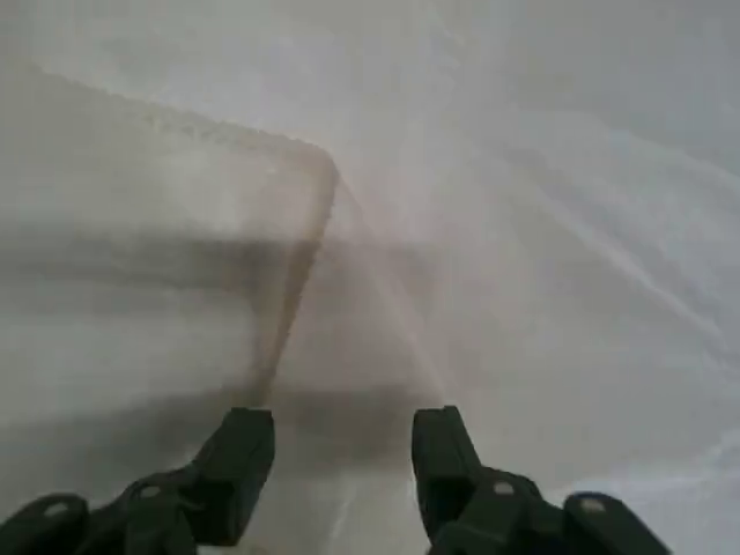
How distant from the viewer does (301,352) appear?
21.0 cm

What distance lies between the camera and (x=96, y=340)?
0.182 meters

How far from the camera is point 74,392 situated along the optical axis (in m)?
0.183

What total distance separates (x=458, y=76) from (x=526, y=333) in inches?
5.42

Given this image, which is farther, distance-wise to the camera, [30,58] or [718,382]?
[718,382]

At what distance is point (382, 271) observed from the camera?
0.702ft

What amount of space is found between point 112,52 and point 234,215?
0.241 ft

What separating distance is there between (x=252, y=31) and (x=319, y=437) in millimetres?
184

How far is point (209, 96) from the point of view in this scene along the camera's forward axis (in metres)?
0.178

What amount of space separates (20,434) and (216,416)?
0.247 ft

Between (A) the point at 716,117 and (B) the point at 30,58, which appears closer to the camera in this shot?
(B) the point at 30,58

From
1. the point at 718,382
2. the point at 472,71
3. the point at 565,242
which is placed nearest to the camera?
the point at 472,71

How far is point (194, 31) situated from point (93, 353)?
13.5cm

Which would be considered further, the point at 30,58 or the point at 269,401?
the point at 269,401

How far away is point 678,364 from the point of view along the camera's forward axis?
0.286m

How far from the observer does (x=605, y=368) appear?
10.57 inches

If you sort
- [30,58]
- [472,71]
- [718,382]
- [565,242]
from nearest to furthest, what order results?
[30,58] → [472,71] → [565,242] → [718,382]

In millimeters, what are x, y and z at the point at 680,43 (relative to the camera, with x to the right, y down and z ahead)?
(167, -130, 242)

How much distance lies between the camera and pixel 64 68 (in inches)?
6.40

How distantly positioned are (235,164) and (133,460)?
13.7 centimetres

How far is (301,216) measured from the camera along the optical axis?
19.8cm

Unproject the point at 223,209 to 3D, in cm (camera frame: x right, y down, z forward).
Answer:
(-6.3, -3.0, 18.8)

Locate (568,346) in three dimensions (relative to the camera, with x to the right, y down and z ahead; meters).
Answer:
(0.112, 0.037, 0.257)
